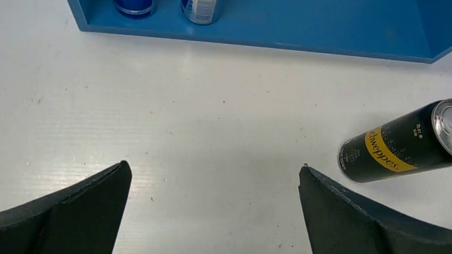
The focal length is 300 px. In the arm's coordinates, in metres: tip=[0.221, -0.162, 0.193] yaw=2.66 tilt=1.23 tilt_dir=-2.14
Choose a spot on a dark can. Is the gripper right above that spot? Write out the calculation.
Dark can: at (428, 139)
Where the gripper would land: (179, 208)
Error right in the image ≈ 0.186 m
Error up in the image ≈ 0.046 m
Image right, in the arm's axes = (cos(yaw), sin(yaw)) = (cos(2.66), sin(2.66)) = (-0.886, 0.463)
Image up, in the arm's axes = (-sin(yaw), cos(yaw)) = (-0.463, -0.886)
Move = error right * image right + error up * image up = 0.186 * (-0.886, 0.463) + 0.046 * (-0.463, -0.886) = (-0.186, 0.045) m
New position = tip + move = (0.221, -0.162) + (-0.186, 0.045) = (0.035, -0.117) m
Distance to move = sqrt((-0.186)^2 + 0.045^2) = 0.191 m
Lined up (within 0.02 m)? 0.191 >= 0.02, so no
